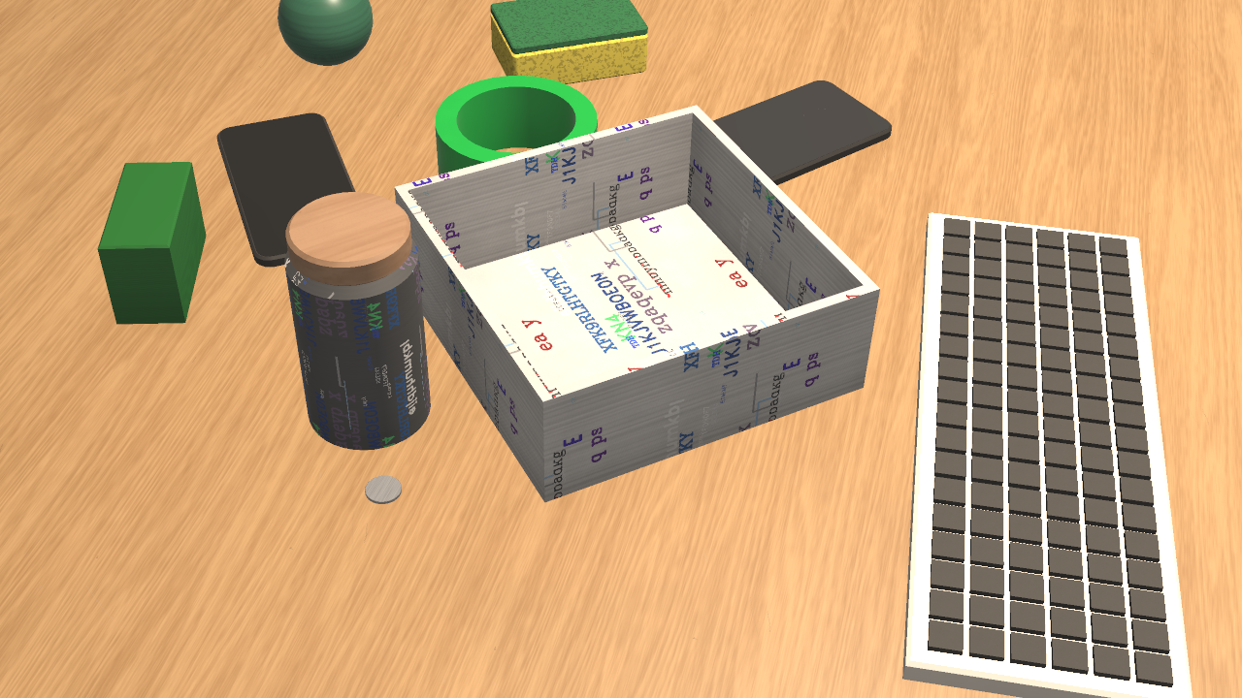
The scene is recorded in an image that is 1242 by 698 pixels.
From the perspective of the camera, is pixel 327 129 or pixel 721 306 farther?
pixel 327 129

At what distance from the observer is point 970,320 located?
2.969ft

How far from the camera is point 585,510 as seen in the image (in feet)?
2.645

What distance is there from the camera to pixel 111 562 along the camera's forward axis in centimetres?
77.3

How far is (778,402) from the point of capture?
852mm

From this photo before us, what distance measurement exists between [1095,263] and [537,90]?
370 millimetres

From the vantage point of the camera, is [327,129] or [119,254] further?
[327,129]

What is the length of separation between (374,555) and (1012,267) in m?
0.421

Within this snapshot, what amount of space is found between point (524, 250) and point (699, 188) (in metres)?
0.118

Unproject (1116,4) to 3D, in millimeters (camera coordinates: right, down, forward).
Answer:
(387, -269, 1217)

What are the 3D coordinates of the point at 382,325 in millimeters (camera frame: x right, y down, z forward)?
(-119, -12, 775)

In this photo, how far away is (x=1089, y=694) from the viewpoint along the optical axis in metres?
0.712

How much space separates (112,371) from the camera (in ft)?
2.880

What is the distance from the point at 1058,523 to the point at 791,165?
340 mm

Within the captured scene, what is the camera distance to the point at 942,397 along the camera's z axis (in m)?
0.851

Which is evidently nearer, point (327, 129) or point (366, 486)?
point (366, 486)

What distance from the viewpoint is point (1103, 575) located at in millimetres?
758
